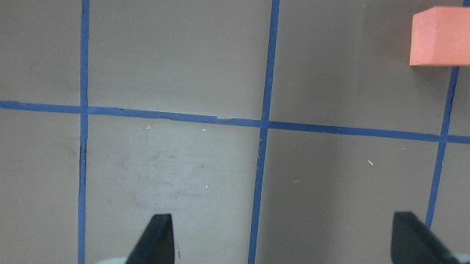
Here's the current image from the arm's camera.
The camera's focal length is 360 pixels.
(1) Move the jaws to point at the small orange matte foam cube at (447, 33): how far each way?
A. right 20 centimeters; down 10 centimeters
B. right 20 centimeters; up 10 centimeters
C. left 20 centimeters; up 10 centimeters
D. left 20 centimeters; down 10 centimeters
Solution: B
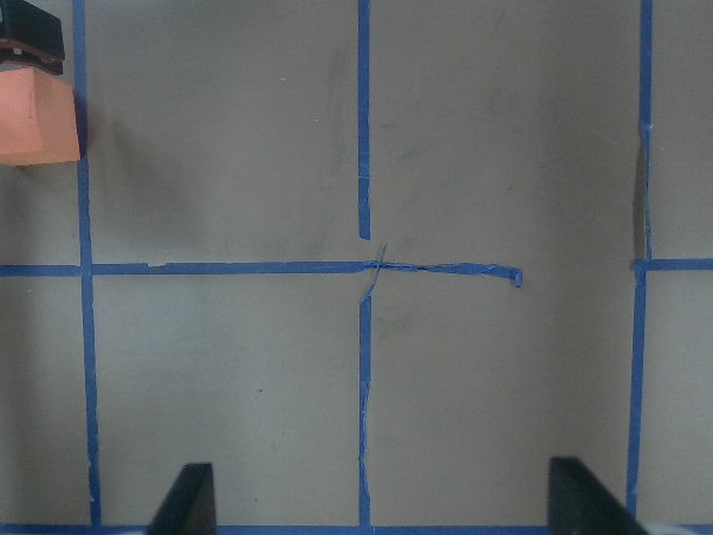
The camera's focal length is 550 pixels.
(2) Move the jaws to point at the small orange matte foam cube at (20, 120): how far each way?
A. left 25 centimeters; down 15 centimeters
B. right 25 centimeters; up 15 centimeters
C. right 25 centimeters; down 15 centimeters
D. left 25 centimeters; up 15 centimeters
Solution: D
